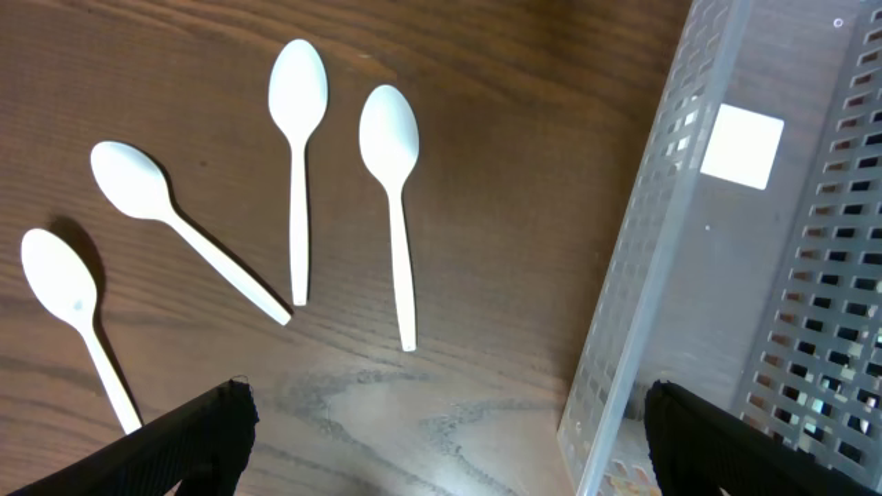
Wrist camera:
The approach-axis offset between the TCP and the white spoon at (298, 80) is 22.7 cm.
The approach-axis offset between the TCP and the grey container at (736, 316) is 16.7 cm.
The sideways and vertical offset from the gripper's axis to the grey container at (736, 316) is 18.7 cm to the right and 9.2 cm down.
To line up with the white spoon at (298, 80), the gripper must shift left.
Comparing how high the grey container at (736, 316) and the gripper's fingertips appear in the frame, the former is higher.
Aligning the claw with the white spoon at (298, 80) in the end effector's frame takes 9.2 cm to the left and 4.4 cm up.
